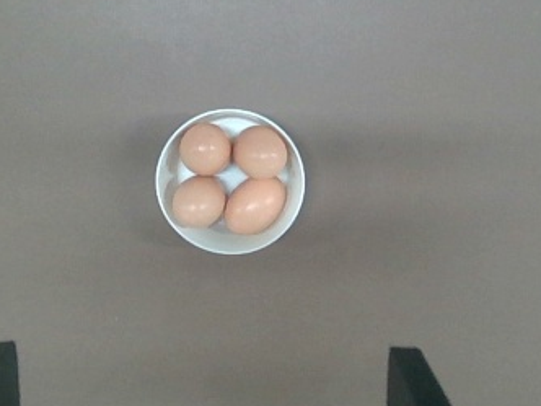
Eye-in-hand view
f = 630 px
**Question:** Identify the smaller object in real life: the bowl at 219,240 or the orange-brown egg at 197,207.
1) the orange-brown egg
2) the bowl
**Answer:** 1) the orange-brown egg

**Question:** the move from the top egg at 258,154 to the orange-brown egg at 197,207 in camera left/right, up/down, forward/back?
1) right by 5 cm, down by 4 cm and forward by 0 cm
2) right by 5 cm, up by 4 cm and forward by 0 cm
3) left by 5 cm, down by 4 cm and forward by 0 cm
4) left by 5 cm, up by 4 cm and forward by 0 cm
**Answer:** 3) left by 5 cm, down by 4 cm and forward by 0 cm

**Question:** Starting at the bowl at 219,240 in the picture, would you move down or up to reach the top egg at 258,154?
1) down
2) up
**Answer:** 2) up

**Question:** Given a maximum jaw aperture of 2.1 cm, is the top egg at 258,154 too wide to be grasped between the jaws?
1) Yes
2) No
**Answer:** 1) Yes

